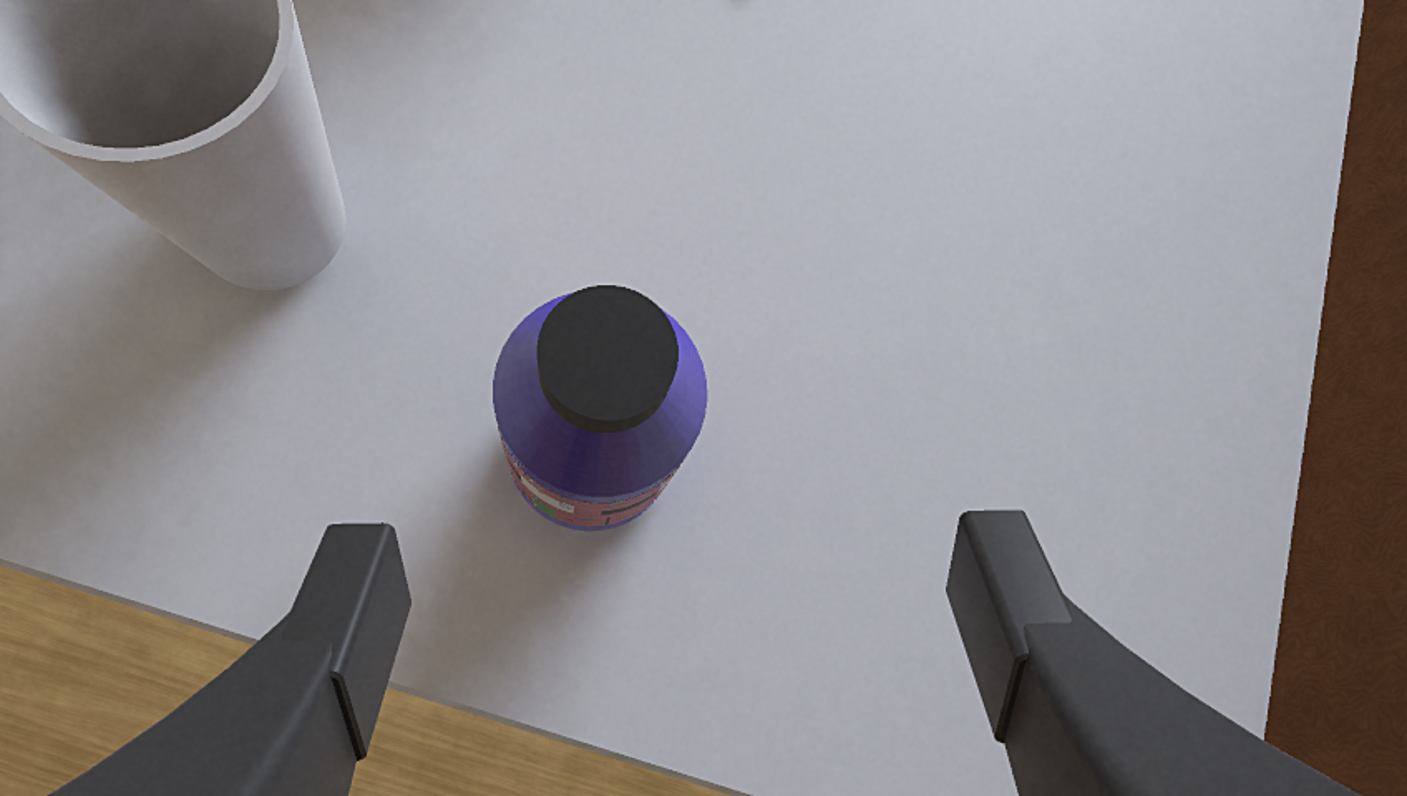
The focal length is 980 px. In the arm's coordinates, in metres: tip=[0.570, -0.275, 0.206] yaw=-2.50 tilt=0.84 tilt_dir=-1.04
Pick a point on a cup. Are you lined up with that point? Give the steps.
Cup: at (175, 88)
Where the gripper would land if lowered vertically: (619, 600)
Error right in the image: about -0.125 m
Error up in the image: about 0.141 m
Image right, in the arm's axes = (cos(yaw), sin(yaw)) = (cos(-2.50), sin(-2.50)) = (-0.801, -0.598)
Image up, in the arm's axes = (-sin(yaw), cos(yaw)) = (0.598, -0.801)
Move = error right * image right + error up * image up = -0.125 * (-0.801, -0.598) + 0.141 * (0.598, -0.801) = (0.184, -0.038) m
New position = tip + move = (0.570, -0.275) + (0.184, -0.038) = (0.754, -0.313) m
Distance to move = sqrt(0.184^2 + (-0.038)^2) = 0.188 m
Lined up (within 0.02 m)? 0.188 >= 0.02, so no
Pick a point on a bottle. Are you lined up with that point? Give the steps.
Bottle: at (598, 405)
Where the gripper would land if lowered vertically: (619, 600)
Error right in the image: about -0.011 m
Error up in the image: about 0.036 m
Image right, in the arm's axes = (cos(yaw), sin(yaw)) = (cos(-2.50), sin(-2.50)) = (-0.801, -0.598)
Image up, in the arm's axes = (-sin(yaw), cos(yaw)) = (0.598, -0.801)
Move = error right * image right + error up * image up = -0.011 * (-0.801, -0.598) + 0.036 * (0.598, -0.801) = (0.030, -0.022) m
New position = tip + move = (0.570, -0.275) + (0.030, -0.022) = (0.600, -0.297) m
Distance to move = sqrt(0.030^2 + (-0.022)^2) = 0.037 m
Lined up (within 0.02 m)? 0.037 >= 0.02, so no
